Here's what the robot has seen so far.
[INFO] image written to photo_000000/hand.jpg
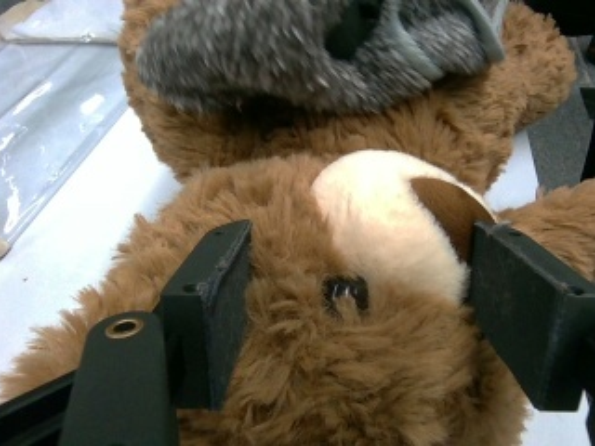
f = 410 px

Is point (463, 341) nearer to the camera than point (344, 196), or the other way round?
point (463, 341)
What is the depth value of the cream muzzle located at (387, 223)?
9.6 cm
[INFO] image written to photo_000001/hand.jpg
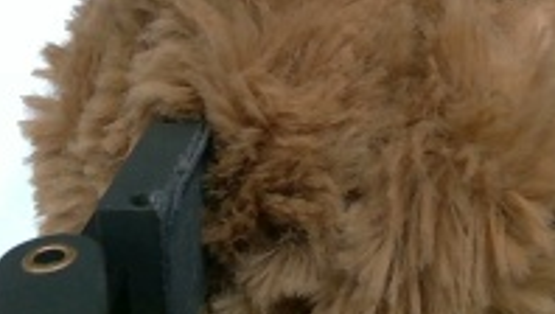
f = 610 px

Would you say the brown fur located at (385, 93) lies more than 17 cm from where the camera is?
no
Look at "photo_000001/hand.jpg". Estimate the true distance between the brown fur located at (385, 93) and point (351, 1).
1.5 cm
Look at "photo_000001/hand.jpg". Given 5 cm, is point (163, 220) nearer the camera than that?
no
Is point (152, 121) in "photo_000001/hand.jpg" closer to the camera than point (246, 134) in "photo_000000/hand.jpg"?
yes
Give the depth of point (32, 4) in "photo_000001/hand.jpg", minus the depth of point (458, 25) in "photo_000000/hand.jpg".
14.7 cm
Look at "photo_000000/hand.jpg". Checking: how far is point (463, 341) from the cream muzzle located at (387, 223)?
3.2 cm
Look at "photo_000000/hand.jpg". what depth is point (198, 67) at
11.7 cm
